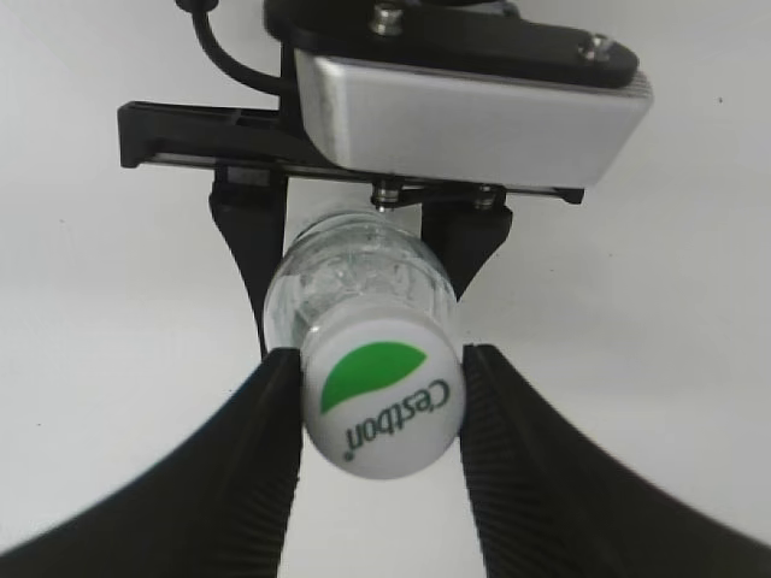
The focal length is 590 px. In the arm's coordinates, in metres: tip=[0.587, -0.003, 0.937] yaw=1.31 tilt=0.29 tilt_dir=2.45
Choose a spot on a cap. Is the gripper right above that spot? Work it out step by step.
Cap: at (382, 411)
Spot straight below the gripper: (382, 390)
Gap right in the picture ≈ -0.002 m
Gap up in the picture ≈ 0.000 m
Picture right, in the arm's axes = (cos(yaw), sin(yaw)) = (cos(1.31), sin(1.31)) = (0.258, 0.966)
Picture up, in the arm's axes = (-sin(yaw), cos(yaw)) = (-0.966, 0.258)
Move = gap right × picture right + gap up × picture up = -0.002 × (0.258, 0.966) + 0.000 × (-0.966, 0.258) = (-0.001, -0.002) m
New position = tip + move = (0.587, -0.003) + (-0.001, -0.002) = (0.586, -0.005) m
Distance to move = √((-0.001)² + (-0.002)²) = 0.002 m
Lined up (within 0.02 m)? 0.002 < 0.02, so yes
